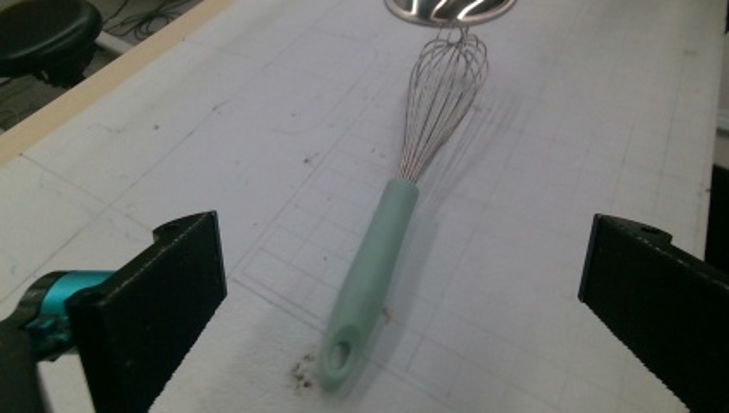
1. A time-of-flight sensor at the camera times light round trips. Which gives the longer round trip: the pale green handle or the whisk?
the whisk
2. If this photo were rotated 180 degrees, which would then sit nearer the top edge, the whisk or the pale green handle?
the pale green handle
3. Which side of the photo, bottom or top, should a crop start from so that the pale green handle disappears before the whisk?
bottom
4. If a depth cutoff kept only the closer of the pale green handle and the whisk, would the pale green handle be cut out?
no
